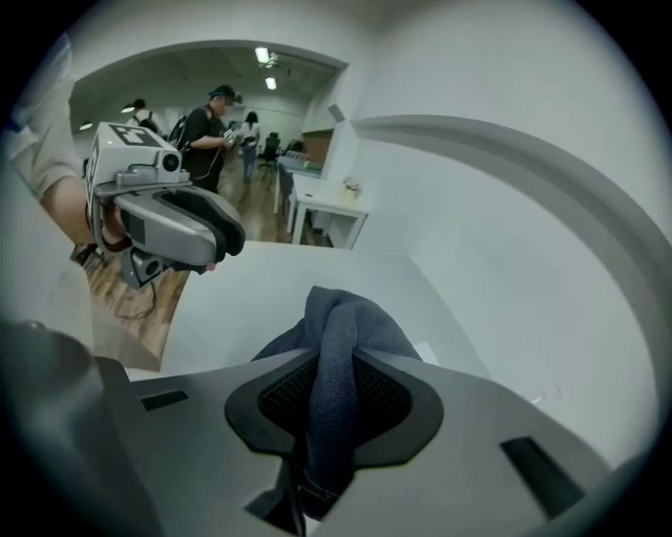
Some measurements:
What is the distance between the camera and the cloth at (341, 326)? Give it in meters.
0.112 m

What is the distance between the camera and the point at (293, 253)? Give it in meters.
0.586 m

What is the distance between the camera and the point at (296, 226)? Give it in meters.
1.227 m

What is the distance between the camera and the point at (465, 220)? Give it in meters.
0.570 m

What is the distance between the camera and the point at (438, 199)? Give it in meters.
0.694 m

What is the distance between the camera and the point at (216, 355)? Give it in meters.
0.270 m

